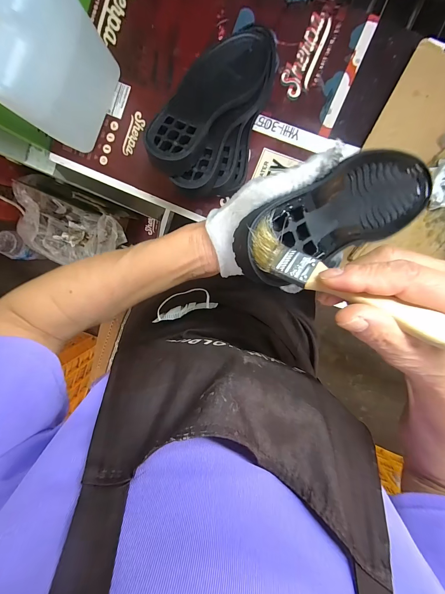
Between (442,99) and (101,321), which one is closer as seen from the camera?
(101,321)

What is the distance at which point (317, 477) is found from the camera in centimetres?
18.0

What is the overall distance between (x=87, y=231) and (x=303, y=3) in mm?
946

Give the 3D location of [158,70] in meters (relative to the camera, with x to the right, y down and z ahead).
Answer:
(-0.091, -0.321, 0.376)

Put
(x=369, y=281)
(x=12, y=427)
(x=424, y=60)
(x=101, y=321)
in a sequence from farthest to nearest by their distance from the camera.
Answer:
1. (x=424, y=60)
2. (x=101, y=321)
3. (x=12, y=427)
4. (x=369, y=281)

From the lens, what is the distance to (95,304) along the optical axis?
25.1cm

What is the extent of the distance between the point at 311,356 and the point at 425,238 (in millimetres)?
250

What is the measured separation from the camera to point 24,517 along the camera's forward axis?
5.00 inches

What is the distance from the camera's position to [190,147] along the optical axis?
0.293 metres

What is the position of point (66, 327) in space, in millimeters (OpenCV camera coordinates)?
(-153, 30, 261)

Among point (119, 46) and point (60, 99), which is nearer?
point (60, 99)

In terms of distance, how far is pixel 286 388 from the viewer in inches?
7.98

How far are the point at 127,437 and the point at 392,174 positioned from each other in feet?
1.025

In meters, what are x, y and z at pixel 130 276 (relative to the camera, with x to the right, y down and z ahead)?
(-0.086, -0.019, 0.247)

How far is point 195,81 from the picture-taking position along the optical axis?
1.064 feet

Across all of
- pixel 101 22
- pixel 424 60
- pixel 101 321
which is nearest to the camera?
pixel 101 321

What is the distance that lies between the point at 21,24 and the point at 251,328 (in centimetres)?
38.7

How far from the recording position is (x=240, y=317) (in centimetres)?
38.3

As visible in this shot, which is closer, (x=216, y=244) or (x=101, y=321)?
(x=216, y=244)

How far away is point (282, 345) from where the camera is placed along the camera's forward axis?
38.8cm

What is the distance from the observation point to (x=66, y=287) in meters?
0.242

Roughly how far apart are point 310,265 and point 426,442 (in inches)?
8.93

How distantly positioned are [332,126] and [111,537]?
0.470m
